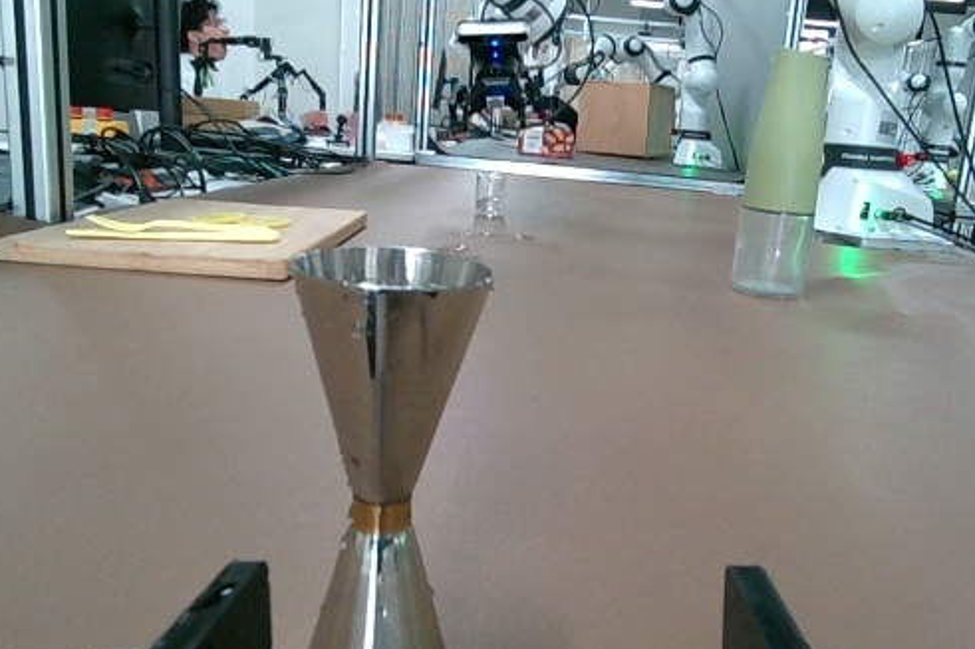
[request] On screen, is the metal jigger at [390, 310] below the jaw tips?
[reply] No.
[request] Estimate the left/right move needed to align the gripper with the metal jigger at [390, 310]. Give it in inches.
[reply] Should be 0.9 in to the left.
